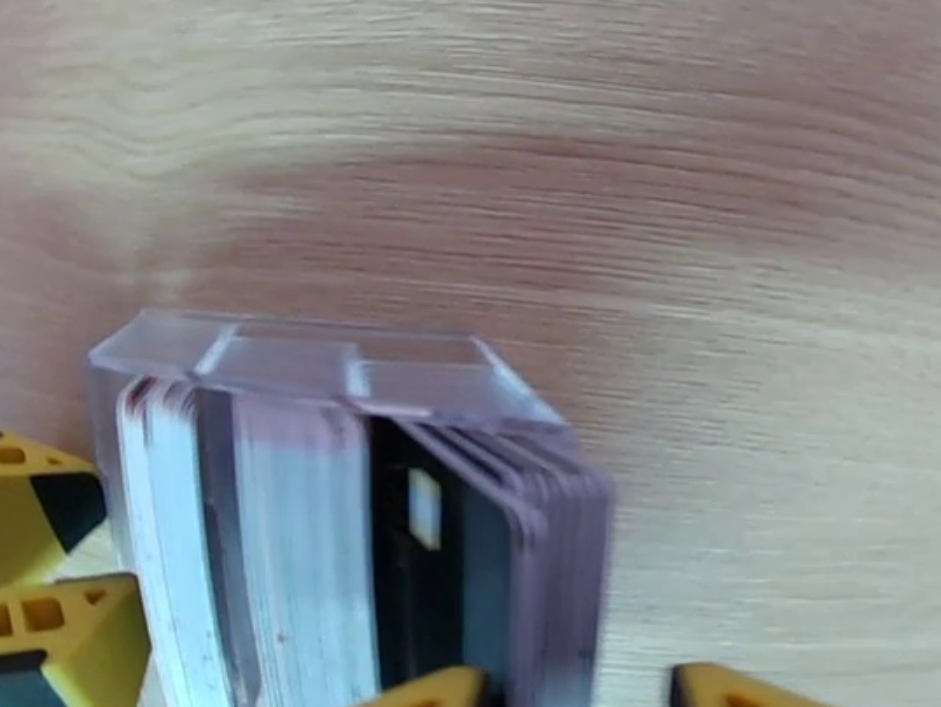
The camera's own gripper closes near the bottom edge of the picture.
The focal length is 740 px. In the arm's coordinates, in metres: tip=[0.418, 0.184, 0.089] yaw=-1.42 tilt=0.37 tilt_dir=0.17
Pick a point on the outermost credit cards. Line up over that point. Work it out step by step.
Outermost credit cards: at (462, 571)
Spot straight below the gripper: (589, 696)
Error right in the image ~ -0.017 m
Error up in the image ~ 0.015 m
Image right, in the arm's axes = (cos(yaw), sin(yaw)) = (cos(-1.42), sin(-1.42)) = (0.150, -0.989)
Image up, in the arm's axes = (-sin(yaw), cos(yaw)) = (0.989, 0.150)
Move = error right * image right + error up * image up = -0.017 * (0.150, -0.989) + 0.015 * (0.989, 0.150) = (0.012, 0.019) m
New position = tip + move = (0.418, 0.184) + (0.012, 0.019) = (0.430, 0.203) m
Length of the move = sqrt(0.012**2 + 0.019**2) = 0.022 m
Lined up before the move (within 0.02 m)? 0.022 >= 0.02, so no
